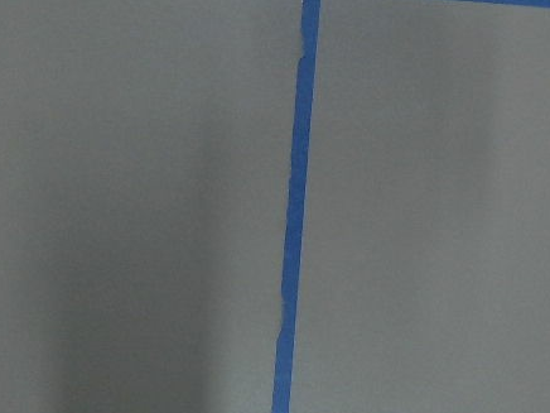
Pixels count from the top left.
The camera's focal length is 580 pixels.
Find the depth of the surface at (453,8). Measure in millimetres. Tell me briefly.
327 millimeters or so.
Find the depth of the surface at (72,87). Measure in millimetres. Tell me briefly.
336 millimeters or so.
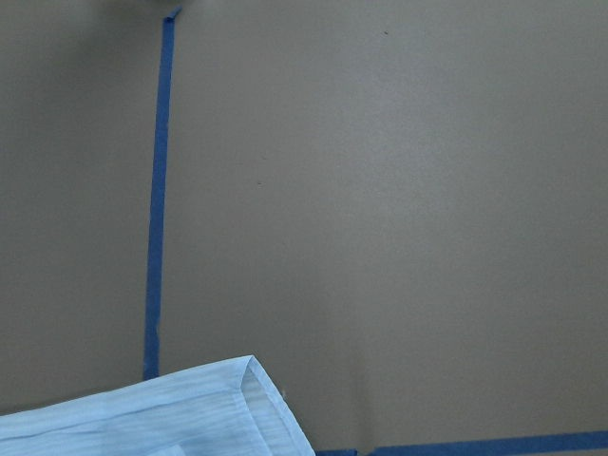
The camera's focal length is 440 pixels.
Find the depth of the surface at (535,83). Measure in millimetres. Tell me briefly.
358 millimeters or so.
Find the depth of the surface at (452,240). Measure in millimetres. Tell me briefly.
311 millimeters or so.
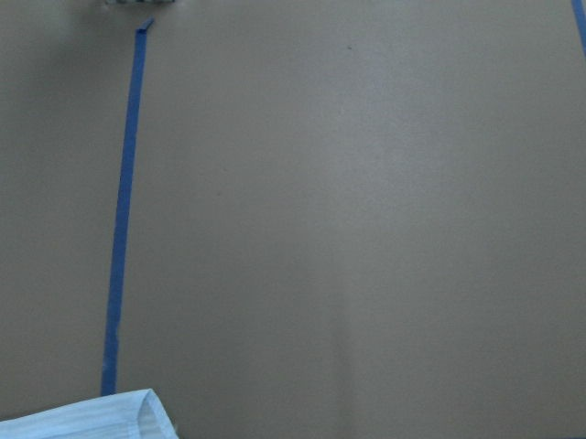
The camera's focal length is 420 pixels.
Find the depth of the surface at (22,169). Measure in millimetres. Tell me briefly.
339 millimeters or so.
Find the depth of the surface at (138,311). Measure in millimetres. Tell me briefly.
307 millimeters or so.
